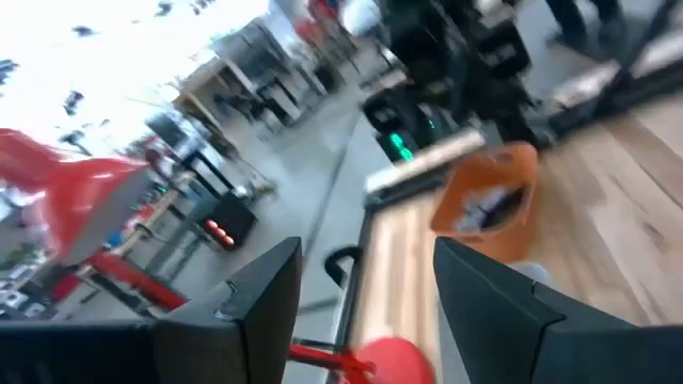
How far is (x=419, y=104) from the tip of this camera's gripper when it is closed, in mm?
350

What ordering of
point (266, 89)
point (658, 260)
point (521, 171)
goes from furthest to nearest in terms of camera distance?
point (266, 89) > point (521, 171) > point (658, 260)

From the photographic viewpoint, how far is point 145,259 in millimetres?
3340

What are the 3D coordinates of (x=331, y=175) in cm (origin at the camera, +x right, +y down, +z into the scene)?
(-13.0, -20.3, 360.5)

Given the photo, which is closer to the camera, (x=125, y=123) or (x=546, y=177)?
(x=546, y=177)

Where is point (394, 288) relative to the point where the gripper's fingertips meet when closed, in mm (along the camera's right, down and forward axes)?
(83, 153, 528)

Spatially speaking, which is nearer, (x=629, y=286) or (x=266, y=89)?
(x=629, y=286)

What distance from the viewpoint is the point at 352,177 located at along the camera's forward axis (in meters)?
3.292

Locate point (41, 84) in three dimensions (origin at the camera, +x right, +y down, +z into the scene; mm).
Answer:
(-2927, -1066, 3306)

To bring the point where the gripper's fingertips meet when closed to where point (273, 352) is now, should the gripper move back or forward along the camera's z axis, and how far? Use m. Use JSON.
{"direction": "back", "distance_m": 0.032}

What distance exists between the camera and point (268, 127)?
526.1cm

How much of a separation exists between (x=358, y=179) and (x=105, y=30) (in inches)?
116.24

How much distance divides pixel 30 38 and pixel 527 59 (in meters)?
4.226

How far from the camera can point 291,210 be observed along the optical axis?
3543 millimetres

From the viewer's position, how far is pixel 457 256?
0.291 ft

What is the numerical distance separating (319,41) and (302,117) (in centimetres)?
116.0

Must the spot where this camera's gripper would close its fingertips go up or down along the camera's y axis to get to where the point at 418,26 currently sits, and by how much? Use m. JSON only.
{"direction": "up", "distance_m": 0.205}

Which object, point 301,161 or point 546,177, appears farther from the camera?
point 301,161

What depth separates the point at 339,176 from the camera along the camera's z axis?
3.463 metres

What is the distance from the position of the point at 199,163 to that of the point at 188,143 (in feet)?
0.819

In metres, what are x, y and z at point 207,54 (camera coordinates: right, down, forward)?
(-1.845, -1.898, 4.652)

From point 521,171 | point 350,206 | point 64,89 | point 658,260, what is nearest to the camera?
point 658,260

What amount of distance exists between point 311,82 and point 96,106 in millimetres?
2780

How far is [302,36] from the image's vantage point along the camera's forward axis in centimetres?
498.8

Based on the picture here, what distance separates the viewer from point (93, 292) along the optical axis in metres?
3.653

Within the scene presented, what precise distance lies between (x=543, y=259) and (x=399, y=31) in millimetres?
376

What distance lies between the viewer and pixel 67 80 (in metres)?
3.412
